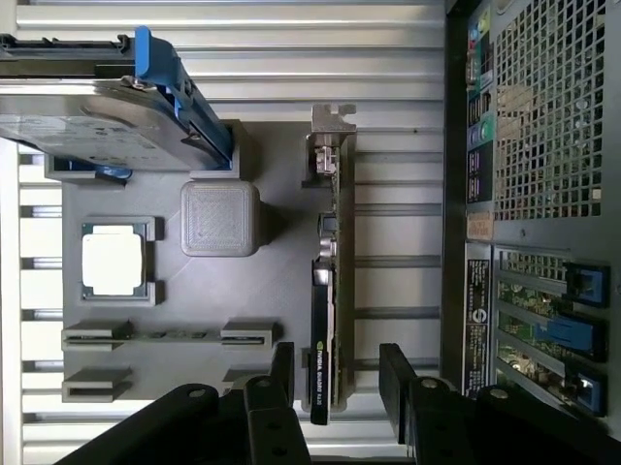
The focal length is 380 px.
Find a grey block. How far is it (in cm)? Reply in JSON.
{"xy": [91, 385], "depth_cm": 26.1}
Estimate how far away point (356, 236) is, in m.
0.290
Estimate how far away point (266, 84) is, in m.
0.289
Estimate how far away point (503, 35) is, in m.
0.218
